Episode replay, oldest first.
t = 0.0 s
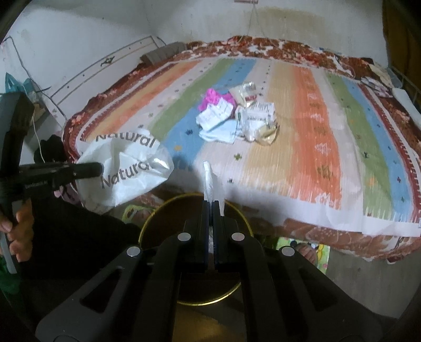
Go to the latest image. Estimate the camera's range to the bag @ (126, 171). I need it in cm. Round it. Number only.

19

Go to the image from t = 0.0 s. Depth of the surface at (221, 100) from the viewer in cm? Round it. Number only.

37

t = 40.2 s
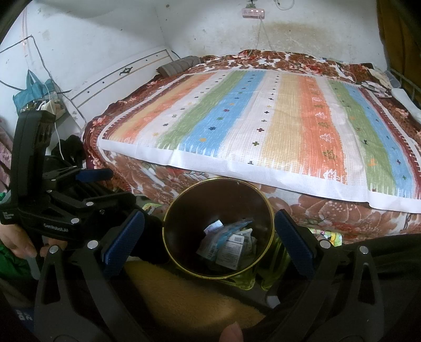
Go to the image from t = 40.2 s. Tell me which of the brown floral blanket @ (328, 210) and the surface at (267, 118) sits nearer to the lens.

brown floral blanket @ (328, 210)

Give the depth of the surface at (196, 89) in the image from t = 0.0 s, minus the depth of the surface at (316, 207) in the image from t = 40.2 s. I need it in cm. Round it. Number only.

28

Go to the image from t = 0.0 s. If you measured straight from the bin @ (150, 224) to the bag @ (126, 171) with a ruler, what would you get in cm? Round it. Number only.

20

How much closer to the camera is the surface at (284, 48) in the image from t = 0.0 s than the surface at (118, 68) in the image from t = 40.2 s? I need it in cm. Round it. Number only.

20

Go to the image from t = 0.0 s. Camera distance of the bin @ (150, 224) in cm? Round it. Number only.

34

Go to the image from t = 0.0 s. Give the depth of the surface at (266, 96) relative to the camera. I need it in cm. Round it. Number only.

47

